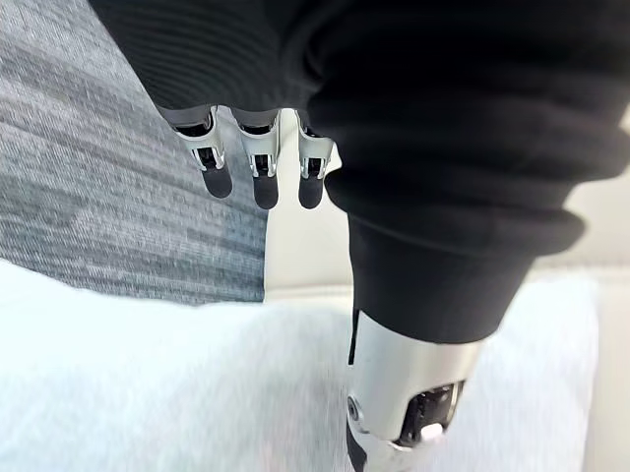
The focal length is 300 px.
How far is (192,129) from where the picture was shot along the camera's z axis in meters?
0.120

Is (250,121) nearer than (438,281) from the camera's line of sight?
No

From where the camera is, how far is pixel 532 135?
5.1 cm

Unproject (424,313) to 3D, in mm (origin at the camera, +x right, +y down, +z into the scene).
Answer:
(22, 15, 63)

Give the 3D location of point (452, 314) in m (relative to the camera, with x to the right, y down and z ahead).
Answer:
(0.027, 0.015, 0.063)

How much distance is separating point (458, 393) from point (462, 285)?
0.104 ft

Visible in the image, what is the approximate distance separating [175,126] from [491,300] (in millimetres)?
118

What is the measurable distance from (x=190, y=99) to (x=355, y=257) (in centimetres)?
6.7

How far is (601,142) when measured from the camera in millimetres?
52

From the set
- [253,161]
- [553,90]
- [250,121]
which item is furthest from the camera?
[253,161]

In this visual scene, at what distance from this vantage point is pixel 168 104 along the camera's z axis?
9.1 cm

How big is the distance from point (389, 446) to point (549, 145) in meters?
0.078

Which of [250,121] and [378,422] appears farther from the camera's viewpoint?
[250,121]

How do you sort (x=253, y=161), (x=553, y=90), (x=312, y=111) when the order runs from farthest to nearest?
(x=253, y=161), (x=312, y=111), (x=553, y=90)

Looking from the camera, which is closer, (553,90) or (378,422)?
(553,90)

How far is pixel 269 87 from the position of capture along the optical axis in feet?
0.249

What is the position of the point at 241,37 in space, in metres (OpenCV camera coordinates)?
(-0.017, -0.043, 0.062)

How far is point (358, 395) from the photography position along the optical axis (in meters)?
0.081

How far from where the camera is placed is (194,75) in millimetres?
76

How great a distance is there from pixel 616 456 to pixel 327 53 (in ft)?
0.634

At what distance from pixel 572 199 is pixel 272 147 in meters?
0.161

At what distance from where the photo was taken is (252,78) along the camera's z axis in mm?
73

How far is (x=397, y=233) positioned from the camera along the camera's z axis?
0.061m
